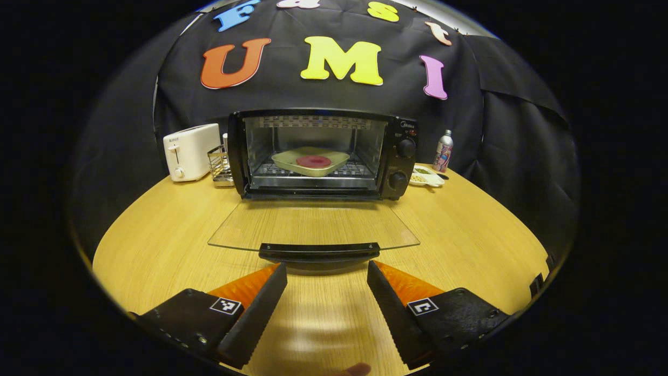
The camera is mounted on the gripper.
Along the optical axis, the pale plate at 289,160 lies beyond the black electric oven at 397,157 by 7.5 cm.
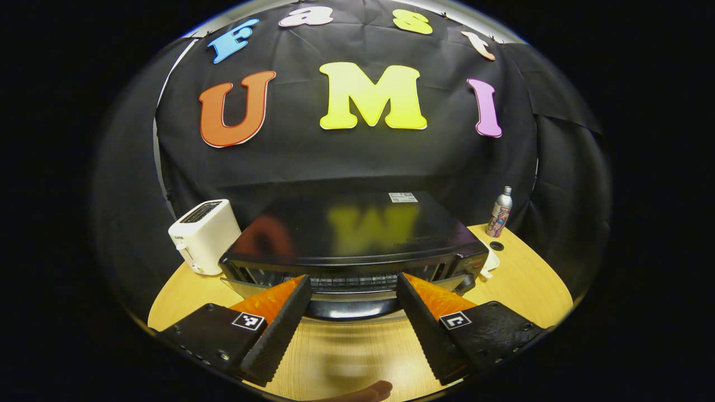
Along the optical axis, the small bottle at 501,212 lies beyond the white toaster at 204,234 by 9.7 cm.
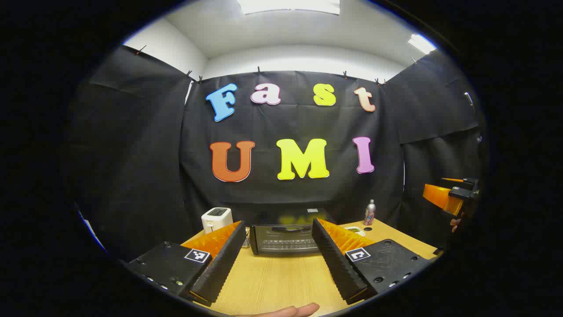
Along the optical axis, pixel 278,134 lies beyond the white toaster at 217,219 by 35.1 cm.
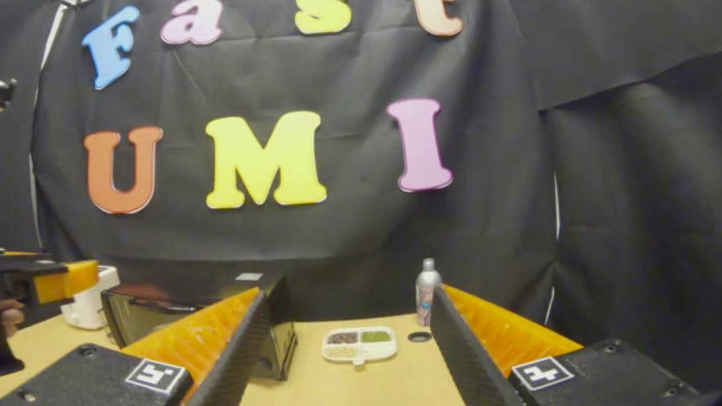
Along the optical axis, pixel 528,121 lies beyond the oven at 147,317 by 41.0 cm.
